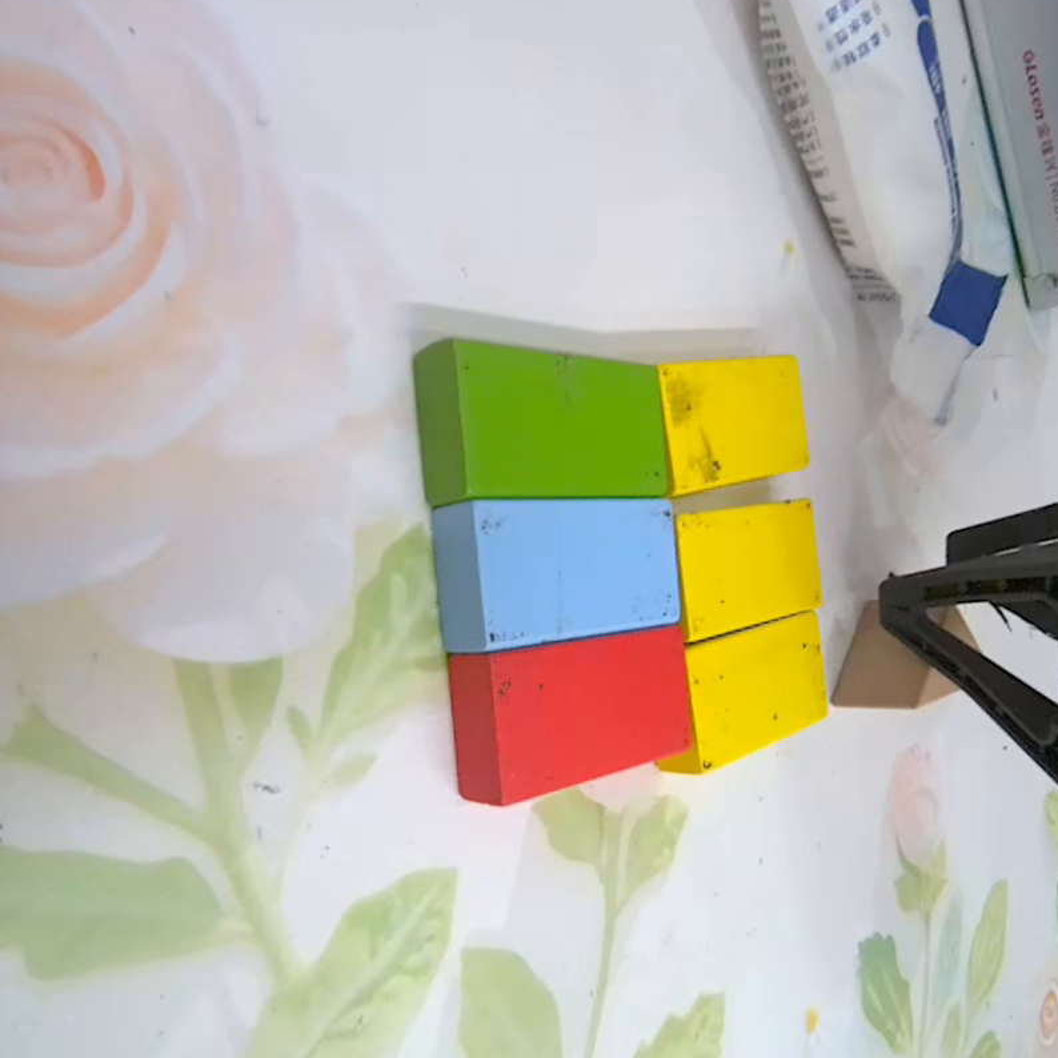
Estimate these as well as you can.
To grasp the red block at 574,710, what opening width is needed (cm)? Leave out the unit.
=> 2.9
What's the camera's distance to the light blue block at 548,570 (cm)? Leave out the unit.
=> 19.2
The green block at 530,421 and the red block at 574,710: distance (cm)? Leave out the unit.
=> 5.9
